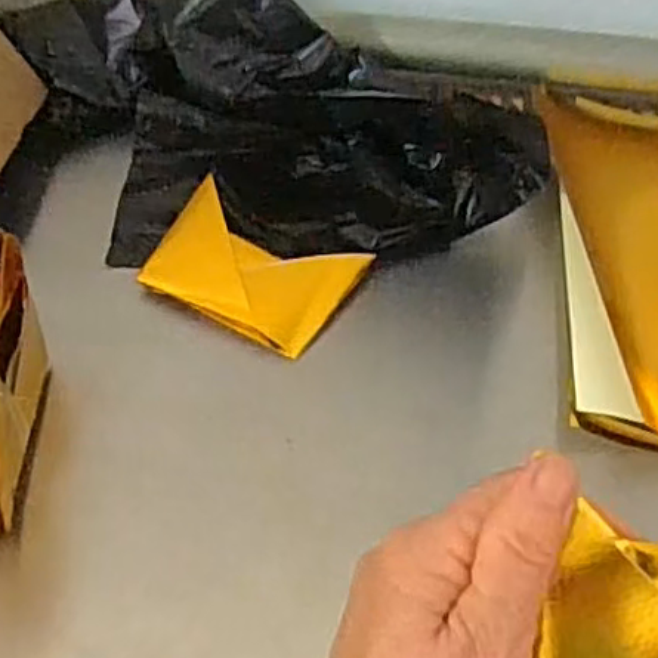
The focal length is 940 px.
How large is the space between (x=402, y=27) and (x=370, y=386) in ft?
0.790

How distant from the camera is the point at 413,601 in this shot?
0.866 feet

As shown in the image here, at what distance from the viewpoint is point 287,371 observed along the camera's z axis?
1.442 feet

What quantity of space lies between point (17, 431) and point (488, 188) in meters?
0.267

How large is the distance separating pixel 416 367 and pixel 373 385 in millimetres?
24

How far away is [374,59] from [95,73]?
16.5cm

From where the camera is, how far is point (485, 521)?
276 millimetres

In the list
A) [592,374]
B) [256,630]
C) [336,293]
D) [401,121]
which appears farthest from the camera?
[401,121]

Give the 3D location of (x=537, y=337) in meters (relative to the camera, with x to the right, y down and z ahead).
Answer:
(0.101, 0.004, 0.458)

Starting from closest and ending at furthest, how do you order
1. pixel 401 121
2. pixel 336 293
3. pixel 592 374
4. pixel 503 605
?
pixel 503 605 < pixel 592 374 < pixel 336 293 < pixel 401 121

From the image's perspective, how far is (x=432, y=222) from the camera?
1.636 feet

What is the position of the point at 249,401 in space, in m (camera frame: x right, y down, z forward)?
(-0.036, 0.033, 0.426)

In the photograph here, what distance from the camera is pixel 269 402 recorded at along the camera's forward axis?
1.399ft

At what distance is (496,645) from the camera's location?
0.840 ft

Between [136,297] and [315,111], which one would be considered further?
[315,111]

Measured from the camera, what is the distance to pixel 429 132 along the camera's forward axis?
51.9cm

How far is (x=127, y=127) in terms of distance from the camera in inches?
21.54

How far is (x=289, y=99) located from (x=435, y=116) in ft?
0.271

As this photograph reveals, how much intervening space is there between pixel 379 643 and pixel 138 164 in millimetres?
355

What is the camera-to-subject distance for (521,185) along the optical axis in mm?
496

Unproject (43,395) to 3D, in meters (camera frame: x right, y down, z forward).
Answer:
(-0.133, 0.031, 0.432)

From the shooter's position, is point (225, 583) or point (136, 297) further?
point (136, 297)

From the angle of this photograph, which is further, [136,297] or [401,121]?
[401,121]
